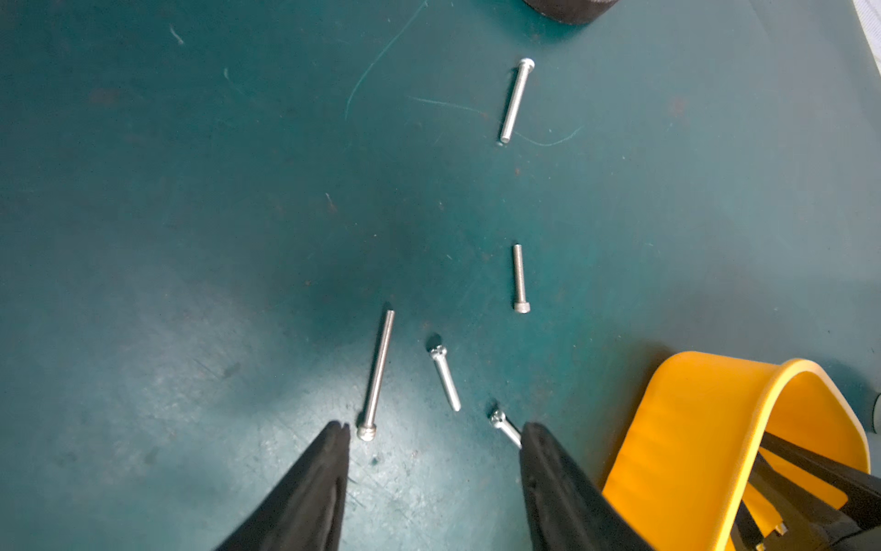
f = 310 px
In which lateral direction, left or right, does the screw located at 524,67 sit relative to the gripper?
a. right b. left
a. right
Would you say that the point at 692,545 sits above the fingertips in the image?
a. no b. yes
a. no
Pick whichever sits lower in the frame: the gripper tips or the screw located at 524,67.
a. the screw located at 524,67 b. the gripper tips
b. the gripper tips
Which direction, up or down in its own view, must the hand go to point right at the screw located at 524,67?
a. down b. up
b. up
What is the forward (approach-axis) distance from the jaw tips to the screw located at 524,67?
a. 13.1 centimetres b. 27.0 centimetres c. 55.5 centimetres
a. 13.1 centimetres
